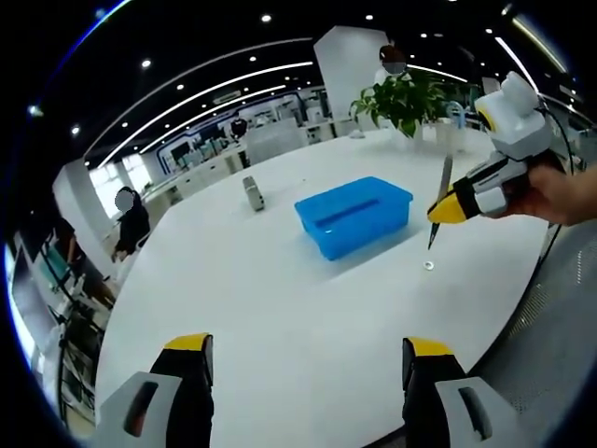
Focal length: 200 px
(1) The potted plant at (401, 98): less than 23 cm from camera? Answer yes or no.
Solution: No.
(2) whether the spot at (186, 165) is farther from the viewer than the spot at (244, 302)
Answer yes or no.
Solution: Yes.
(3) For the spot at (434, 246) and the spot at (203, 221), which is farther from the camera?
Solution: spot at (203, 221)
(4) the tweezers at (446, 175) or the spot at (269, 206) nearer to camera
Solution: tweezers at (446, 175)
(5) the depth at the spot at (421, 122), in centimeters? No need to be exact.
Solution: 52
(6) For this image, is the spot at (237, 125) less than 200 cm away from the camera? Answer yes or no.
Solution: No.
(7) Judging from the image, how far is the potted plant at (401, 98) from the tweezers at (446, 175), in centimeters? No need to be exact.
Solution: 53
